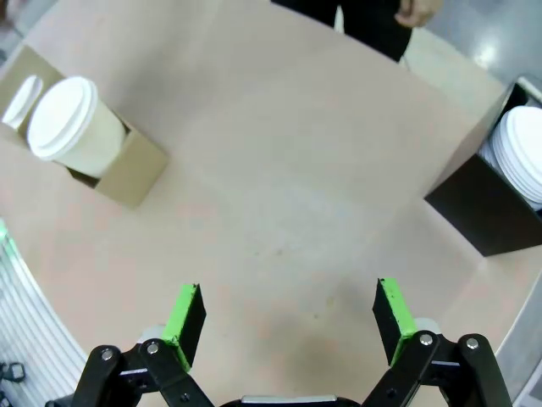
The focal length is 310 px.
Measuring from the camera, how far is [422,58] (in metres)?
1.336

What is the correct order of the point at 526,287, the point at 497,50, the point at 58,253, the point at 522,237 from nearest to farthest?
the point at 522,237 → the point at 526,287 → the point at 58,253 → the point at 497,50

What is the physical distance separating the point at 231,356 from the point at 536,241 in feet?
1.125

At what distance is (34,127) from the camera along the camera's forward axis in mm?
236

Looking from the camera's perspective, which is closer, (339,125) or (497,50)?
(339,125)

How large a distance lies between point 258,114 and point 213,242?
17.3cm

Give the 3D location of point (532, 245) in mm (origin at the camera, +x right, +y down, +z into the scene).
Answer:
(245, 33, 213)

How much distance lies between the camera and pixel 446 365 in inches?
3.37

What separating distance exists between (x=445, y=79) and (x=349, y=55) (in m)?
1.271

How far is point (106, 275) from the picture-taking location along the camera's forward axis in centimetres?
37.2

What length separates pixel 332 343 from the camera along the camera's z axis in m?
0.316

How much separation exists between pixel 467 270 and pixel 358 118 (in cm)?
23.0

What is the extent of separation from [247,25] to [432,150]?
332 millimetres

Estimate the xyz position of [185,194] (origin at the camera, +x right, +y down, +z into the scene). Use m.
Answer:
(-0.109, -0.019, 0.378)

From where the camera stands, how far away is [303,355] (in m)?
0.317

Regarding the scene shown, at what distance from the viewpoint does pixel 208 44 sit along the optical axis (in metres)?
0.429

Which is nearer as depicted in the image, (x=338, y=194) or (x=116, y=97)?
(x=338, y=194)

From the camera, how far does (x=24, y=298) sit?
0.543 meters

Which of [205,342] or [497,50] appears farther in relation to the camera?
[497,50]

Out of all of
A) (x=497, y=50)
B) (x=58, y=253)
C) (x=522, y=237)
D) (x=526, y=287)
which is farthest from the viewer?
(x=497, y=50)

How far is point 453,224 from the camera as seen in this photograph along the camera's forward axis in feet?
1.048

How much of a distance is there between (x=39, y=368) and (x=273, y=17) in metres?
0.872

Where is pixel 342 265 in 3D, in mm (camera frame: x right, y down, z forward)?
(79, 62, 333)
